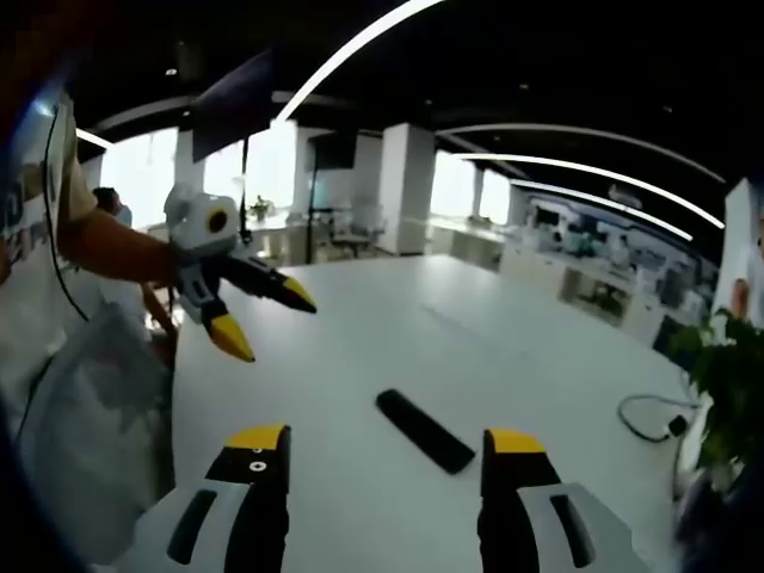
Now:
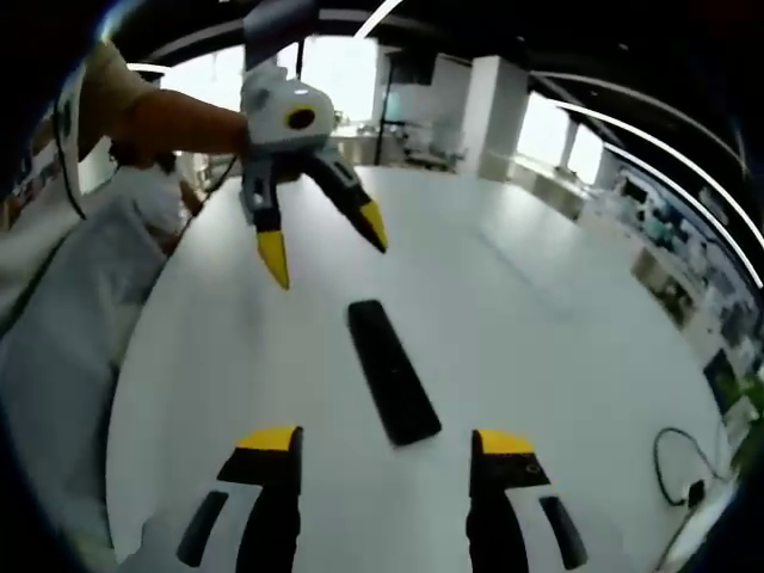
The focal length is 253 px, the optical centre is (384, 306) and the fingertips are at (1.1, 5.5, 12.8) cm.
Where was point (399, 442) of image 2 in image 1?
[451, 471]
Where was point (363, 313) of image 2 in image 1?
[387, 398]
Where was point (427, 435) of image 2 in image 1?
[467, 461]
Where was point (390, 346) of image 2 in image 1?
[416, 413]
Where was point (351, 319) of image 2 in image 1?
[380, 405]
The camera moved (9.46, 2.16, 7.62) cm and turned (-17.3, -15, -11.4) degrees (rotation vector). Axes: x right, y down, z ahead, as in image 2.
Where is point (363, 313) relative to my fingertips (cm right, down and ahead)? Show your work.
In image 1: (387, 398)
Lens distortion: small
Without the rotation = (387, 398) rotated by (17.3, 15, 11.4) degrees = (442, 325)
Parallax in x = 442 - 363 = 79 px
Pixels from centre = 442 - 384 = 58 px
Depth = (focal length * move right - pixels from centre * move ahead) / parallax = (253 * 9.46 - 58 * 7.62) / 79 = (2393.38 - 441.96) / 79 = 1951.42 / 79 = 24.7 cm
Right of the camera = (x - centre x) * depth / focal length = (363 - 384) * 24.7 / 253 = -2.1 cm
Down from the camera = (y - centre y) * depth / focal length = (313 - 306) * 24.7 / 253 = 0.7 cm
From the fingertips = (right, down, depth) - fingertips = (-2.1, 0.7, 24.7) - (1.1, 5.5, 12.8) = (-3.2, -4.8, 11.9) cm
Would closing now pinch that exact spot? no
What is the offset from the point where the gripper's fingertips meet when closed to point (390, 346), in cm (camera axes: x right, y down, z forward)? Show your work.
In image 1: (416, 413)
Lens distortion: small
Without the rotation = (416, 413) rotated by (17.3, 15, 11.4) degrees = (467, 345)
Parallax in x = 467 - 390 = 77 px
Pixels from centre = 467 - 384 = 83 px
Depth = (focal length * move right - pixels from centre * move ahead) / parallax = (253 * 9.46 - 83 * 7.62) / 77 = (2393.38 - 632.46) / 77 = 1760.92 / 77 = 22.9 cm
Right of the camera = (x - centre x) * depth / focal length = (390 - 384) * 22.9 / 253 = 0.5 cm
Down from the camera = (y - centre y) * depth / focal length = (346 - 306) * 22.9 / 253 = 3.6 cm
From the fingertips = (right, down, depth) - fingertips = (0.5, 3.6, 22.9) - (1.1, 5.5, 12.8) = (-0.6, -1.9, 10.1) cm
Would closing now pinch that exact spot? no
